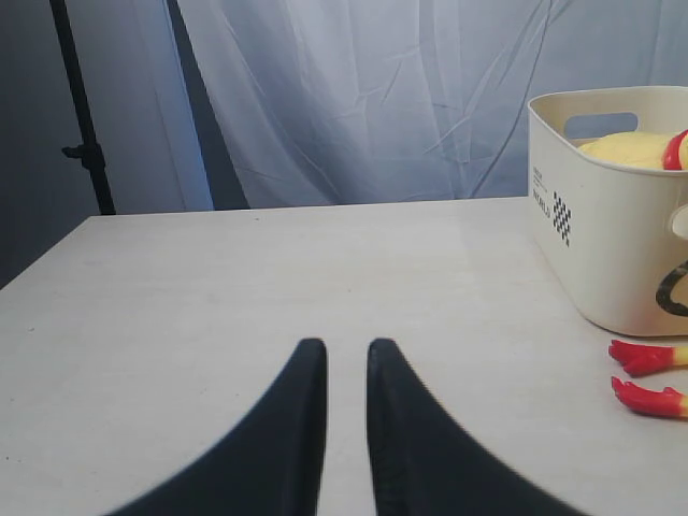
1. lateral delta fingertips to the large yellow rubber chicken
Use a full sentence.
Laterally, the large yellow rubber chicken lies away from the gripper tips by 22.7 centimeters to the right.
2. how far ahead of the gripper tips is the large yellow rubber chicken along its axis
Use a full sentence.
Along where the gripper points, the separation between its tips and the large yellow rubber chicken is 30.7 centimeters.
